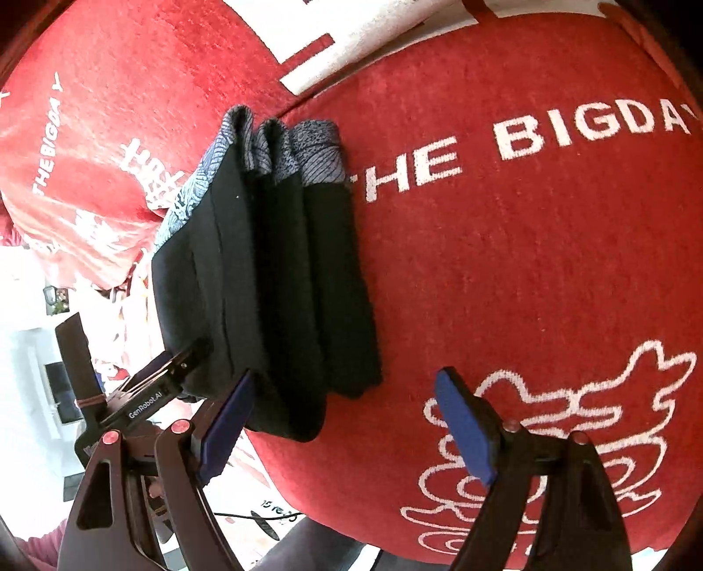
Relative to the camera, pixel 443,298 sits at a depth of 14 cm.
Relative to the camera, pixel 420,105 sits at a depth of 14 cm.
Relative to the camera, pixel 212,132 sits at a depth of 21 cm.
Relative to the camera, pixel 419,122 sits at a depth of 14 cm.
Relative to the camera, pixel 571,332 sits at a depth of 10 cm.
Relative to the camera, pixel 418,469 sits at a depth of 15 cm.
